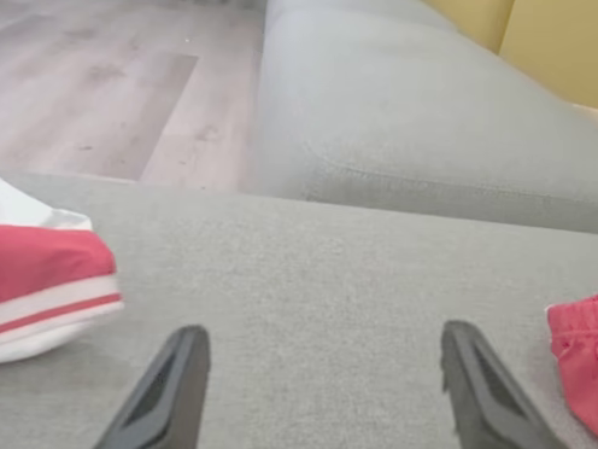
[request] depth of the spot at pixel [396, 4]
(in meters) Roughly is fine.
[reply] Approximately 1.9 m.
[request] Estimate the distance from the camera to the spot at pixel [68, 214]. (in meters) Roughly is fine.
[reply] I'd say 0.4 m.
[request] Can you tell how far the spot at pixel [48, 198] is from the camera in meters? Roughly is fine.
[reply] It's 0.4 m away.
